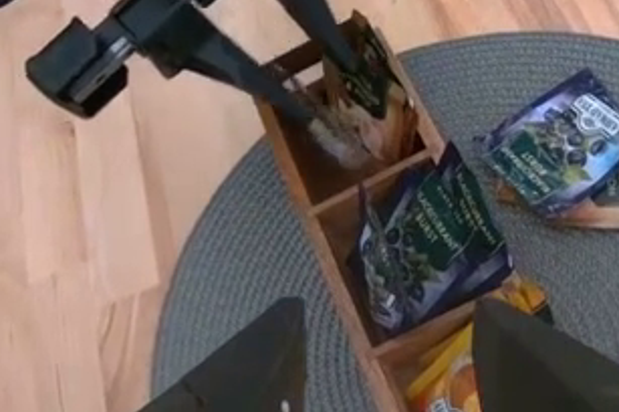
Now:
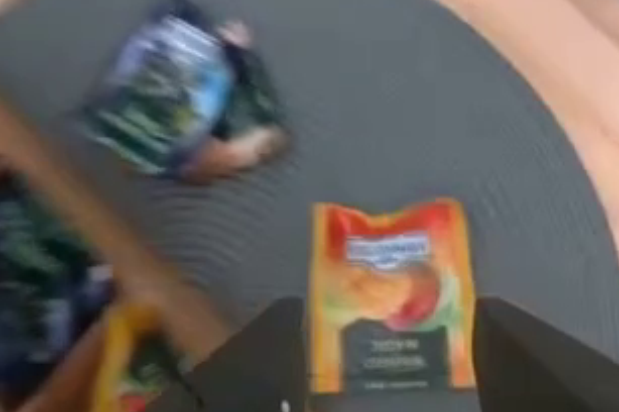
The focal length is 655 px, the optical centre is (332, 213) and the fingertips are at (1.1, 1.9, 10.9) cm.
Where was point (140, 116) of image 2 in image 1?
[533, 160]
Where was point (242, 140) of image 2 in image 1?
[613, 208]
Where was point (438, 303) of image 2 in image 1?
out of view
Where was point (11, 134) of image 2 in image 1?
[438, 139]
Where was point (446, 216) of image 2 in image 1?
out of view
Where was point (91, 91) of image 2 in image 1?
[499, 129]
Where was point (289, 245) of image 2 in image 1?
out of view
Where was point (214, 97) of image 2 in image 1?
[605, 166]
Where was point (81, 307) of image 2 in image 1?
[455, 287]
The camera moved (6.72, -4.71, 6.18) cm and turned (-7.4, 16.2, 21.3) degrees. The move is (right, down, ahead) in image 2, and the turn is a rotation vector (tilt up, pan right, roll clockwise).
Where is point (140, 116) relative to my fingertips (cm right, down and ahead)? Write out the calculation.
In image 1: (533, 160)
Lens distortion: small
Corrected for the turn = (533, 160) rotated by (7.4, -16.2, -21.3) degrees = (301, 43)
Parallax in x = 301 − 140 = 161 px
Pixels from centre = 301 − 332 = -31 px
Depth = (focal length × move right − pixels from centre × move ahead) / parallax = (655 × 6.72 − (-31) × 6.18) / 161 = (4401.6 − (-191.58)) / 161 = 4593.18 / 161 = 28.5 cm
Right of the camera = (x − centre x) × depth / focal length = (140 − 332) × 28.5 / 655 = -8.4 cm
Down from the camera = (y − centre y) × depth / focal length = (116 − 213) × 28.5 / 655 = -4.2 cm
Offset = (right, down, depth) − fingertips = (-8.4, -4.2, 28.5) − (1.1, 1.9, 10.9) = (-9.5, -6.1, 17.6) cm
Between the fingers? no
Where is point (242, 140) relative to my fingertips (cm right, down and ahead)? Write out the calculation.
In image 1: (613, 208)
Lens distortion: small
Corrected for the turn = (613, 208) rotated by (7.4, -16.2, -21.3) degrees = (385, 64)
Parallax in x = 385 − 242 = 143 px
Pixels from centre = 385 − 332 = 53 px
Depth = (focal length × move right − pixels from centre × move ahead) / parallax = (655 × 6.72 − 53 × 6.18) / 143 = (4401.6 − 327.54) / 143 = 4074.06 / 143 = 28.5 cm
Right of the camera = (x − centre x) × depth / focal length = (242 − 332) × 28.5 / 655 = -3.9 cm
Down from the camera = (y − centre y) × depth / focal length = (140 − 213) × 28.5 / 655 = -3.2 cm
Offset = (right, down, depth) − fingertips = (-3.9, -3.2, 28.5) − (1.1, 1.9, 10.9) = (-5.0, -5.1, 17.6) cm
Between the fingers? no
